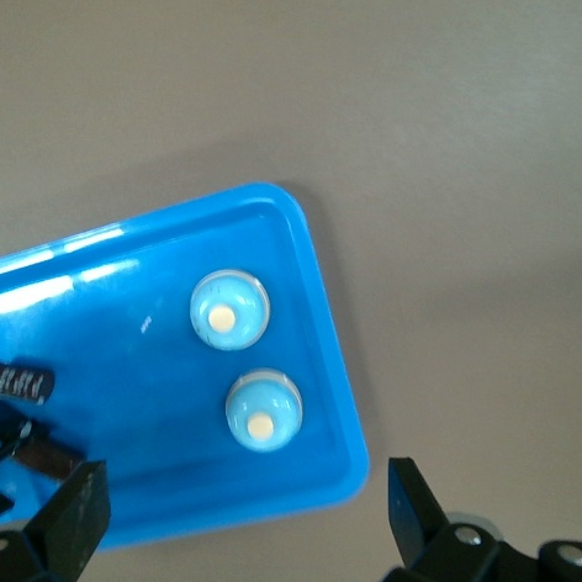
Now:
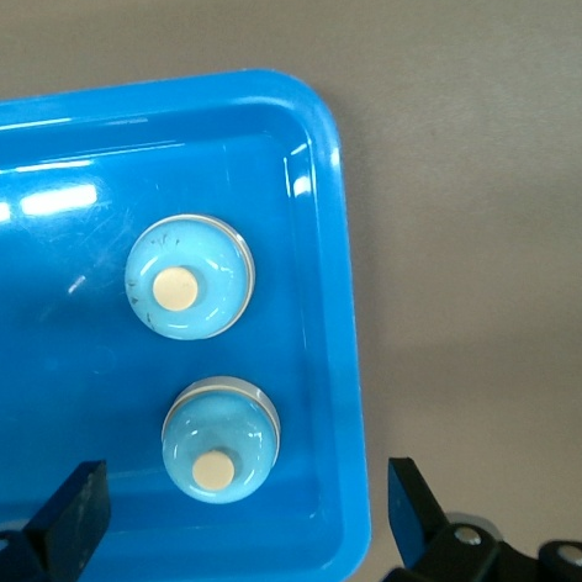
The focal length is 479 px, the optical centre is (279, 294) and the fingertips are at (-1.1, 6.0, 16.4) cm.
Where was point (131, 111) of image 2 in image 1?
[179, 219]
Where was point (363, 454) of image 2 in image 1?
[354, 408]
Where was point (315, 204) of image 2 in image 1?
[296, 255]
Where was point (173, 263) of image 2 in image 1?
[218, 304]
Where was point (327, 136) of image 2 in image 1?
[296, 214]
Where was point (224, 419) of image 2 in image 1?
[262, 395]
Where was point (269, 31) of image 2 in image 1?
[253, 153]
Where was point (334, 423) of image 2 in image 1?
[332, 390]
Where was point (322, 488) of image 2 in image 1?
[334, 437]
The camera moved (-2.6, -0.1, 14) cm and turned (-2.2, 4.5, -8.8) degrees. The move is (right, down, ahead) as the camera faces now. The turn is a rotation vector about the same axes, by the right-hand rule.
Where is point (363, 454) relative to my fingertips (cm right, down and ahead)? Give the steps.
Match in image 1: (354, 408)
Lens distortion: small
With the camera's turn undone = (354, 408) rotated by (2.2, -4.5, 8.8) degrees = (299, 395)
Disparity in x = 299 - 363 = -64 px
Pixels from centre = 299 - 279 = 20 px
Depth = (focal length · move right - pixels from centre · move ahead) / disparity = (479 · (-2.6) - 20 · 14) / (-64) = (-1245.4 - 280) / (-64) = -1525.4 / (-64) = 23.8 cm
Right of the camera = (x - centre x) · depth / focal length = (363 - 279) · 23.8 / 479 = 4.2 cm
Down from the camera = (y - centre y) · depth / focal length = (454 - 294) · 23.8 / 479 = 7.9 cm
Offset = (right, down, depth) - fingertips = (4.2, 7.9, 23.8) - (-1.1, 6.0, 16.4) = (5.3, 1.9, 7.4) cm
Between the fingers? no
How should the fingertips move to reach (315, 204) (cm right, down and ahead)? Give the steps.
Match in image 1: (296, 255)
Lens distortion: small
With the camera's turn undone = (296, 255) rotated by (2.2, -4.5, 8.8) degrees = (266, 237)
Disparity in x = 266 - 315 = -49 px
Pixels from centre = 266 - 279 = -13 px
Depth = (focal length · move right - pixels from centre · move ahead) / disparity = (479 · (-2.6) - (-13) · 14) / (-49) = (-1245.4 - (-182)) / (-49) = -1063.4 / (-49) = 21.7 cm
Right of the camera = (x - centre x) · depth / focal length = (315 - 279) · 21.7 / 479 = 1.6 cm
Down from the camera = (y - centre y) · depth / focal length = (204 - 294) · 21.7 / 479 = -4.1 cm
Offset = (right, down, depth) - fingertips = (1.6, -4.1, 21.7) - (-1.1, 6.0, 16.4) = (2.7, -10.1, 5.3) cm
Between the fingers? no
